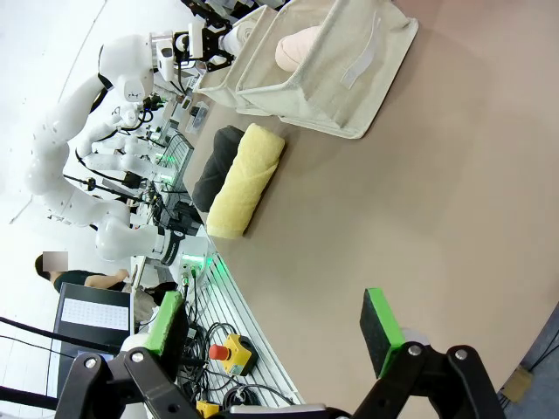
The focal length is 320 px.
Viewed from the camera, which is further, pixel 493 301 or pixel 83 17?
pixel 83 17

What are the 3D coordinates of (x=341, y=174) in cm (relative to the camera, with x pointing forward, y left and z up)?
(43.1, -8.6, 5.8)

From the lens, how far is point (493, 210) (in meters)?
0.241

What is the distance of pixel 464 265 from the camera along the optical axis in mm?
252

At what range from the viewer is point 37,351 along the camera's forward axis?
272.7 cm

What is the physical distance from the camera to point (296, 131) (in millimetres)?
570

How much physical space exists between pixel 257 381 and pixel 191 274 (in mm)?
505

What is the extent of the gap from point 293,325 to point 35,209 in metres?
4.268

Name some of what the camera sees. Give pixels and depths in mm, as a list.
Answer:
- yellow towel (245,179): 561 mm

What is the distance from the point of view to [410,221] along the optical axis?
1.039 ft

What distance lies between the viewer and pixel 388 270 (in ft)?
1.054

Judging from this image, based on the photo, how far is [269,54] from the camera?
57.6 cm

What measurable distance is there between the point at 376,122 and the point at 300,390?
36.6 centimetres

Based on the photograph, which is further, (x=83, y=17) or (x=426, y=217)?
(x=83, y=17)

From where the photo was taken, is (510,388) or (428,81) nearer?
(510,388)

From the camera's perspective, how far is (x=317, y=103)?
1.226ft

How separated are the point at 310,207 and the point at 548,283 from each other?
0.338m

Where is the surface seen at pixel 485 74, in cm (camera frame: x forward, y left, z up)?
(27.3, -22.6, 15.6)
